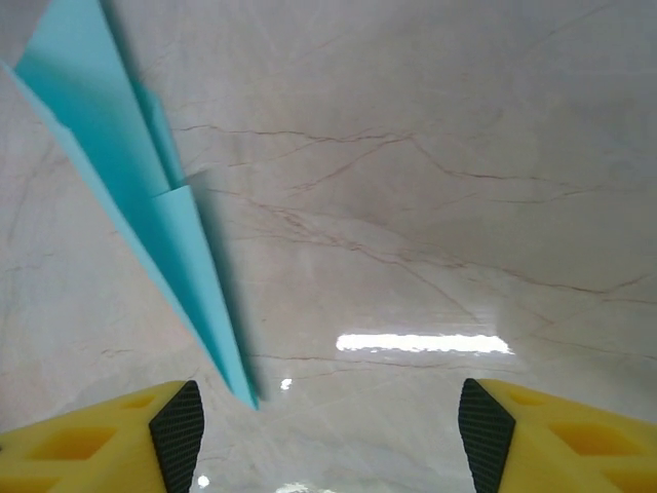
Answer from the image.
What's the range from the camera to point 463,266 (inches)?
4.4in.
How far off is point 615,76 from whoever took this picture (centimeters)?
8.7cm.
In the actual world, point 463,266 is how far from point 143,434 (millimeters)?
87mm.
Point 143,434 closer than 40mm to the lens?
No.
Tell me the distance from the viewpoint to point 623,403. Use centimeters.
9.8cm.
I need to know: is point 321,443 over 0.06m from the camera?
Yes.
